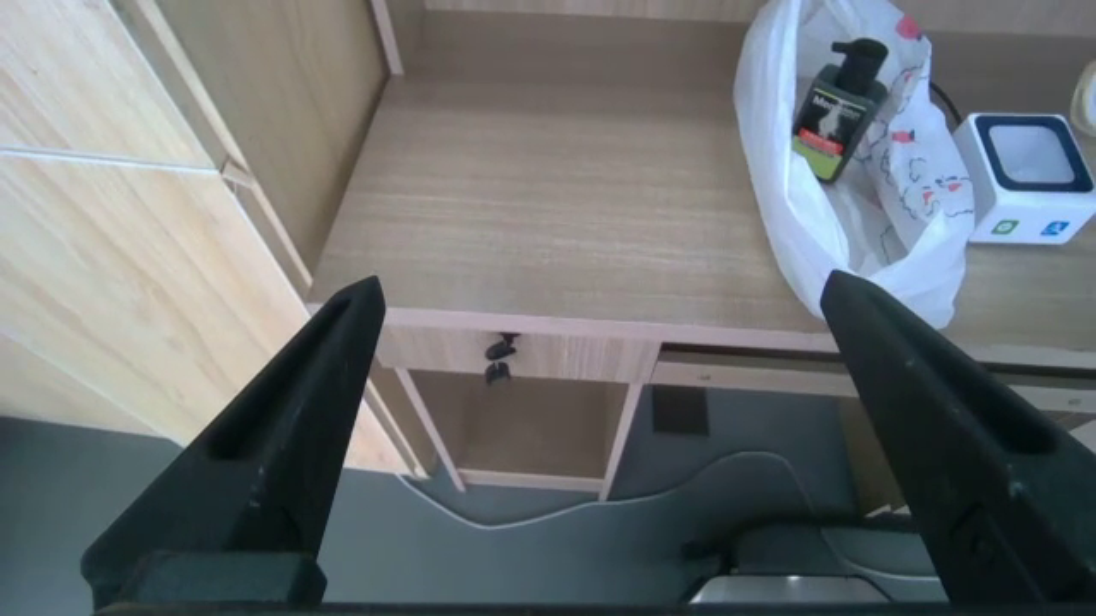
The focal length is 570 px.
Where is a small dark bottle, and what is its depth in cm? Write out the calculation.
Location: (846, 94)
Edges: (810, 90), (869, 121)
Size in the image = sqrt((869 - 810)**2 + (121 - 90)**2) = 67 px
Physical size ~ 5.9 cm
Distance = focal length * physical size / size in the image = 570 * 5.9 / 67 = 50.2 cm
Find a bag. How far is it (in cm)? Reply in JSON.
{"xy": [881, 225], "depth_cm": 53.7}
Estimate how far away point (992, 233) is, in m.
0.520
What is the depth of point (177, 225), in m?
0.486
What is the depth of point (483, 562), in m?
1.041
